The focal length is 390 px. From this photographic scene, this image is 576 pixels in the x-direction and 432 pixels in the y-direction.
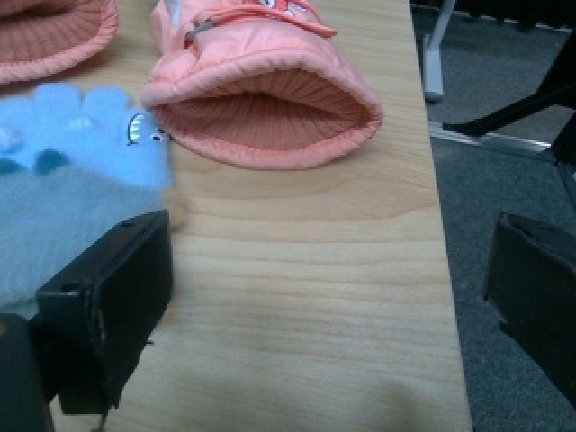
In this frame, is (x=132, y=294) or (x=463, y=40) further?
(x=463, y=40)

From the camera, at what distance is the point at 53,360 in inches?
2.43

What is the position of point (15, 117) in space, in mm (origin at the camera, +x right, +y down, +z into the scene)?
(-120, -43, 172)

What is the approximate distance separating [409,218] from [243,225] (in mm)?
68

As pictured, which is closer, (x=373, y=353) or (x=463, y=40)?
(x=373, y=353)

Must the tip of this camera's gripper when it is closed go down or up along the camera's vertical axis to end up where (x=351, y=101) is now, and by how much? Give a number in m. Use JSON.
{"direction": "up", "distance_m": 0.054}

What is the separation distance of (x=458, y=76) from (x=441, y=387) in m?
1.65

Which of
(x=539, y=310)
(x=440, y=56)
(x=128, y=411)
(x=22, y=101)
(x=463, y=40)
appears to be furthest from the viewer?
(x=463, y=40)

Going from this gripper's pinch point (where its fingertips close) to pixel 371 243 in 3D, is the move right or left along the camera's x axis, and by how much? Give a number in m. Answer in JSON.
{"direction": "right", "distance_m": 0.023}

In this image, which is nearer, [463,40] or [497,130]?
[497,130]

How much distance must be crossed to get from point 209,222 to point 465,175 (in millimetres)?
1126

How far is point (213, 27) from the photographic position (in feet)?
0.53

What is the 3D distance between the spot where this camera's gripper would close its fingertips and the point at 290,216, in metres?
0.05

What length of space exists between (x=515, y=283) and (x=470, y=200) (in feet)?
3.54

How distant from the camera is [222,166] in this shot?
0.17 metres

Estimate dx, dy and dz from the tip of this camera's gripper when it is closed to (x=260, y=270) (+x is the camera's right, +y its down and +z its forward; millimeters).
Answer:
(-19, 13, 27)

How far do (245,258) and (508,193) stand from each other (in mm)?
1150

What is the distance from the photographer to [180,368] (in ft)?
0.38

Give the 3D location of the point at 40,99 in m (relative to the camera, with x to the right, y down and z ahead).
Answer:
(-0.116, -0.054, 0.182)

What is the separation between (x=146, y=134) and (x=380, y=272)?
114 mm

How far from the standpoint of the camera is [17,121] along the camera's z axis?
170 mm

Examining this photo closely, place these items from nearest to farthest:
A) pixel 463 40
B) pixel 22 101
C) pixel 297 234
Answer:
pixel 297 234 < pixel 22 101 < pixel 463 40

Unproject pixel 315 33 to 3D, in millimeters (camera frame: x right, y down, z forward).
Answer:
(13, -82, 176)

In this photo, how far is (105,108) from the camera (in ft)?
0.60

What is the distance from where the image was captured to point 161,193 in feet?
0.48

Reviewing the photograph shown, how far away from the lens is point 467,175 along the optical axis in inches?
44.51

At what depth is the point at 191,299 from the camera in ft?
0.42
